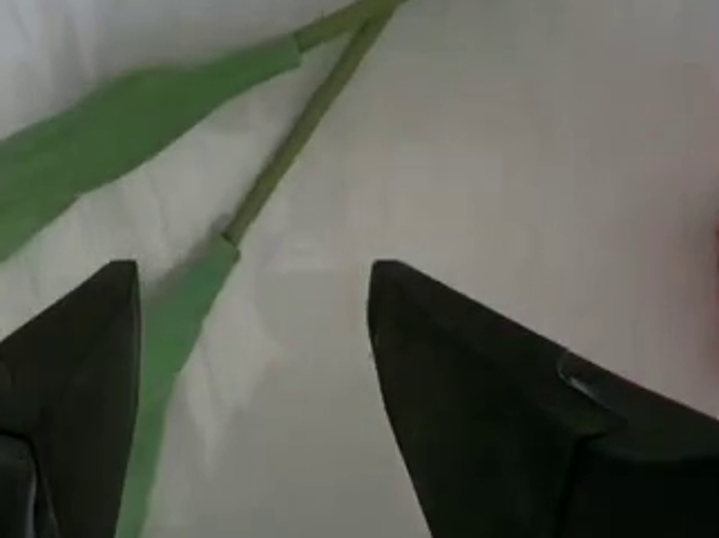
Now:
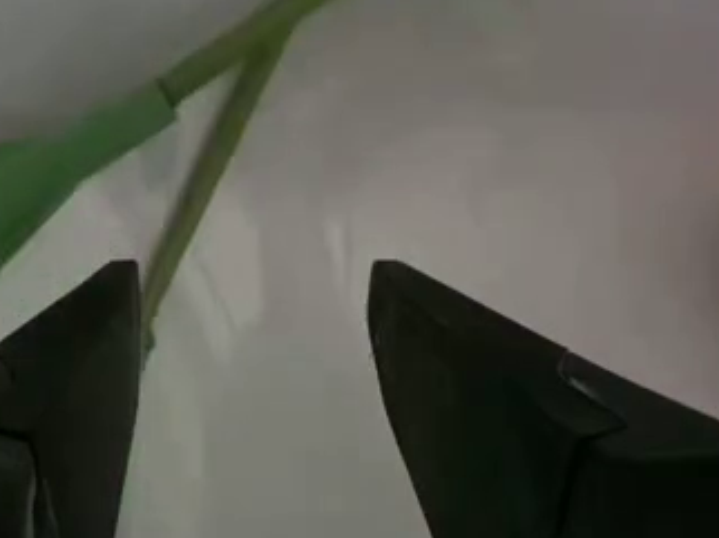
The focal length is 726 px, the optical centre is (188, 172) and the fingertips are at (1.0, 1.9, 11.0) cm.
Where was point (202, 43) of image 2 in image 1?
[326, 13]
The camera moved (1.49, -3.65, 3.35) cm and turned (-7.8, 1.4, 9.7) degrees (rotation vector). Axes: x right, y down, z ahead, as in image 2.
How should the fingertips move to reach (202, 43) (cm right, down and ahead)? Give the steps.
Match in image 1: (326, 13)
Lens distortion: small
Without the rotation = (326, 13) rotated by (7.8, -1.4, -9.7) degrees = (275, -114)
Shift in y = -114 - 43 = -157 px
Pixels from centre = -114 - 172 = -286 px
Depth = (focal length * move down - pixels from centre * move ahead) / shift = (726 * (-3.65) - (-286) * 3.35) / (-157) = (-2649.9 - (-958.1)) / (-157) = -1691.8 / (-157) = 10.8 cm
Right of the camera = (x - centre x) * depth / focal length = (202 - 188) * 10.8 / 726 = 0.2 cm
Down from the camera = (y - centre y) * depth / focal length = (43 - 172) * 10.8 / 726 = -1.9 cm
Offset = (right, down, depth) - fingertips = (0.2, -1.9, 10.8) - (1.0, 1.9, 11.0) = (-0.8, -3.8, -0.2) cm
Between the fingers? no
